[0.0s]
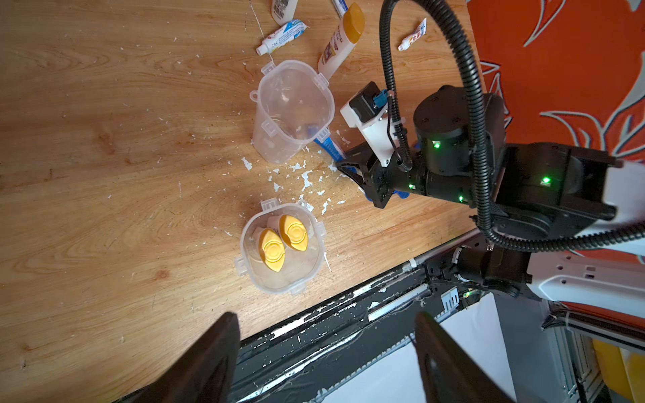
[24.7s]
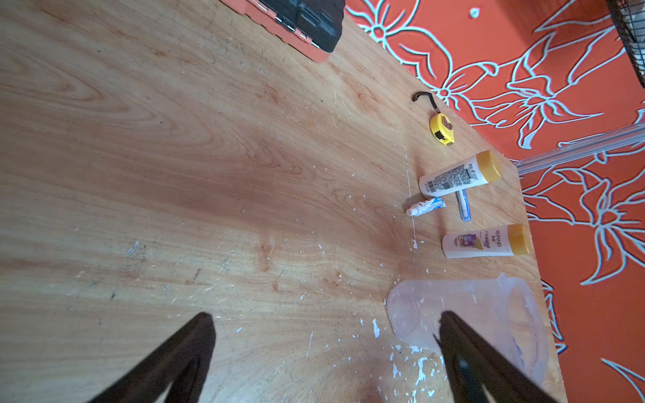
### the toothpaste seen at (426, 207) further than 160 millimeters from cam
Yes

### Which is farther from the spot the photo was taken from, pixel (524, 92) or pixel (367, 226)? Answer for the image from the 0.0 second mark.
Pixel (524, 92)

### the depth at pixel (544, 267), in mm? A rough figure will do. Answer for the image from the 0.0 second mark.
329 millimeters

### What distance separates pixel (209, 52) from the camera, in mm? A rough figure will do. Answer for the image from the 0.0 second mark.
335 millimeters

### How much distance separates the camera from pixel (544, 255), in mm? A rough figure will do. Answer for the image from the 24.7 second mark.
694 millimeters

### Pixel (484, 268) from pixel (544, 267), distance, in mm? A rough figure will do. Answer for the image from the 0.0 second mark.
105 millimeters

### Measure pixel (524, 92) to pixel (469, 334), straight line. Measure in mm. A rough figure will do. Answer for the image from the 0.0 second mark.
574 millimeters

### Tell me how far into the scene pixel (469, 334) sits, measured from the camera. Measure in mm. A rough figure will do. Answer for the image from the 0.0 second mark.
487 millimeters

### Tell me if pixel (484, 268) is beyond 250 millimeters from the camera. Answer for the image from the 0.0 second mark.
Yes

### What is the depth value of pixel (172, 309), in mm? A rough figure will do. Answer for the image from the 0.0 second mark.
291 millimeters

